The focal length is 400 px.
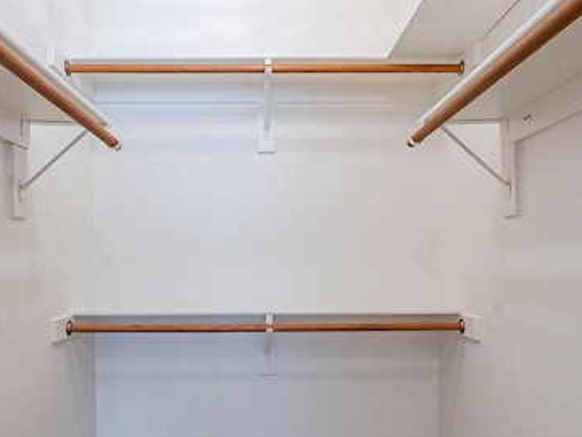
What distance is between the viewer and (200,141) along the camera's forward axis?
1.95 metres

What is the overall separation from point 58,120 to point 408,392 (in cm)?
186

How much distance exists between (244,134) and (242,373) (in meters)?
1.15

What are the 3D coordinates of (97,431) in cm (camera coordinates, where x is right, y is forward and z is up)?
(-94, 177, -103)

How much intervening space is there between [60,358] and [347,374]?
127cm

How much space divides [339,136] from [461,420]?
137 cm

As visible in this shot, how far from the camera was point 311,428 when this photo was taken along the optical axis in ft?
6.07

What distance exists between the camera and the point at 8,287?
1200mm

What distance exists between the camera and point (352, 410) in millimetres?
1869

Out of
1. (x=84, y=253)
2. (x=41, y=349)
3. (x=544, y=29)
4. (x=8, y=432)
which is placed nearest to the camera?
(x=544, y=29)

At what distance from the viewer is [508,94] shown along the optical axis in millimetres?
1255

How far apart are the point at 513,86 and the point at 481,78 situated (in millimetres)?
237

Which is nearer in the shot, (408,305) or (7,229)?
(7,229)

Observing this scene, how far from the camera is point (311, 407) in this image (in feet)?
6.11

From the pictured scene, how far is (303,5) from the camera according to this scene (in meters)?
2.06

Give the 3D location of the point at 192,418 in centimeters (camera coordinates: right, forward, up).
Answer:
(-48, 182, -97)

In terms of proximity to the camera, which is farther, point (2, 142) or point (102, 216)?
point (102, 216)

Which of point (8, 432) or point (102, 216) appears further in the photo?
point (102, 216)

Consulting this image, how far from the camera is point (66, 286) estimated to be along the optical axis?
159cm

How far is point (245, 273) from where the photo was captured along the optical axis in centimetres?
190

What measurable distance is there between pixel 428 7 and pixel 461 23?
0.63 ft

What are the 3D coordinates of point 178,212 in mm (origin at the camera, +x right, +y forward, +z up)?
(-552, 1914, 20)

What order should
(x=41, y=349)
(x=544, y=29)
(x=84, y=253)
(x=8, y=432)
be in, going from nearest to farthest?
(x=544, y=29)
(x=8, y=432)
(x=41, y=349)
(x=84, y=253)
